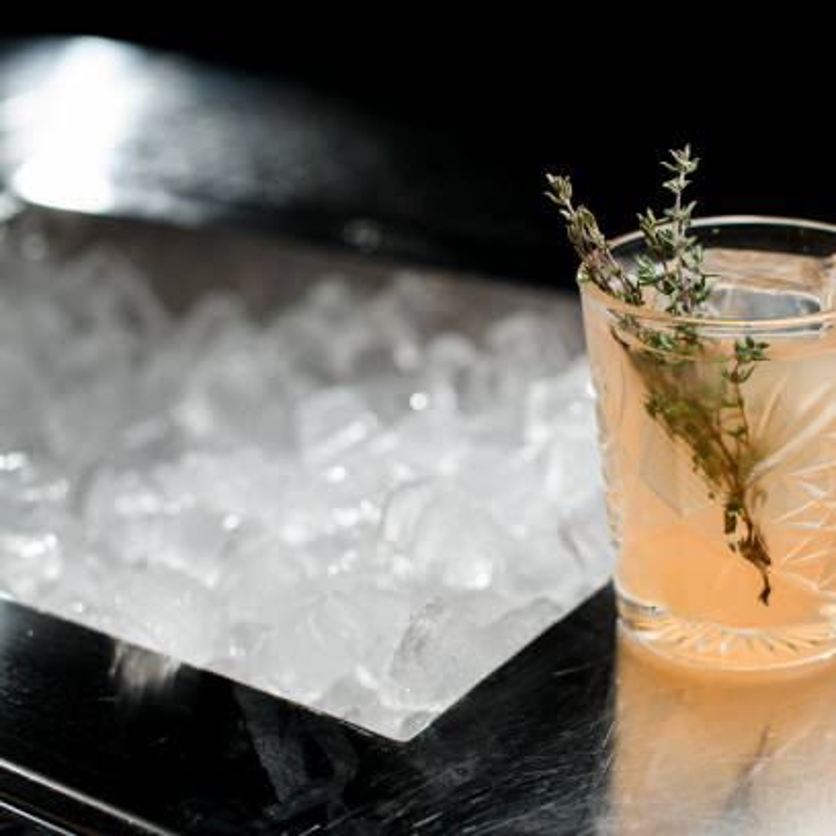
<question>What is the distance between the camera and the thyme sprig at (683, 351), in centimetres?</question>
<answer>roughly 51.5cm</answer>
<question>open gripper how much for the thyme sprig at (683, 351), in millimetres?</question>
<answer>roughly 30mm</answer>
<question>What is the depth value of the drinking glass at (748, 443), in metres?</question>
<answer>roughly 0.523m</answer>
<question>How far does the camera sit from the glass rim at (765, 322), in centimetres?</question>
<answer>roughly 51.1cm</answer>
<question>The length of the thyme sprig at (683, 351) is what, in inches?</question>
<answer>roughly 4.7in</answer>
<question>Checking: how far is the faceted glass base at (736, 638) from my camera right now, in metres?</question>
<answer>roughly 0.557m</answer>
